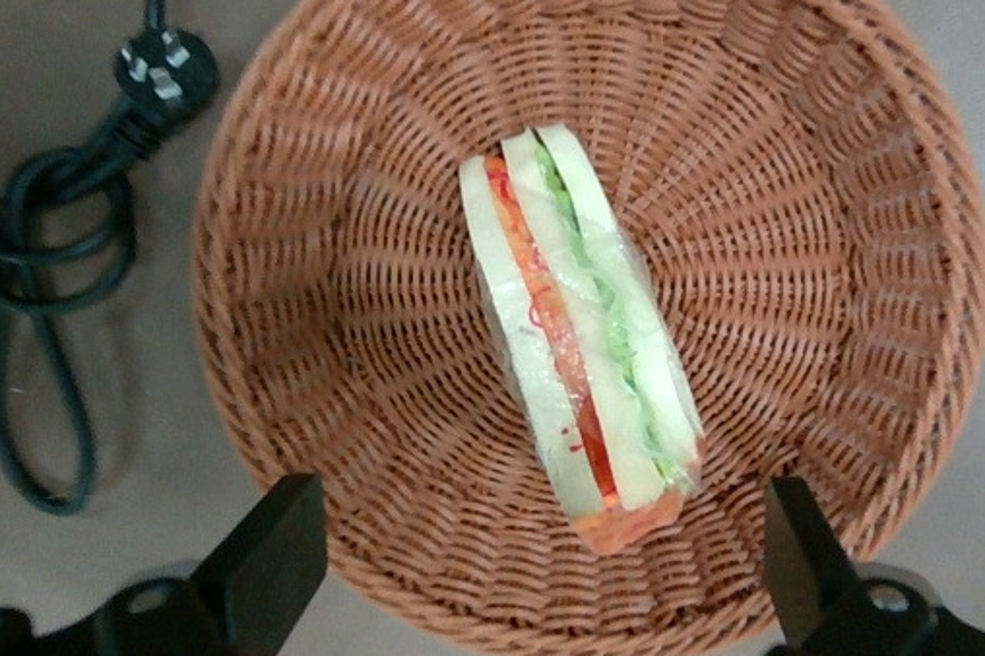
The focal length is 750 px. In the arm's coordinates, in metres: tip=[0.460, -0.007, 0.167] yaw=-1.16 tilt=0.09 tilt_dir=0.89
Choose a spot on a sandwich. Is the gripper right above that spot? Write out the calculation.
Sandwich: pixel (578, 336)
Where the gripper would land: (572, 414)
Offset right in the picture ≈ 0.001 m
Offset up in the picture ≈ 0.018 m
Picture right, in the arm's axes = (cos(yaw), sin(yaw)) = (cos(-1.16), sin(-1.16)) = (0.399, -0.917)
Picture up, in the arm's axes = (-sin(yaw), cos(yaw)) = (0.917, 0.399)
Move = offset right · picture right + offset up · picture up = 0.001 · (0.399, -0.917) + 0.018 · (0.917, 0.399) = (0.017, 0.006) m
New position = tip + move = (0.460, -0.007) + (0.017, 0.006) = (0.477, -0.001) m
Length of the move = √(0.017² + 0.006²) = 0.018 m
Lined up (within 0.02 m)? 0.018 < 0.02, so yes
